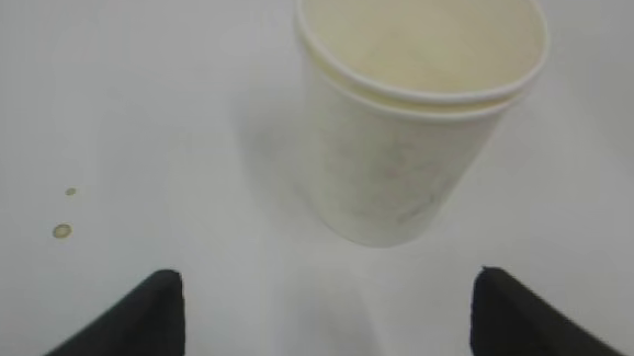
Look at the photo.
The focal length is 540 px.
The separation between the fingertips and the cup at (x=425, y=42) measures 115 mm.
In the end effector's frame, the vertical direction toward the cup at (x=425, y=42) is up.
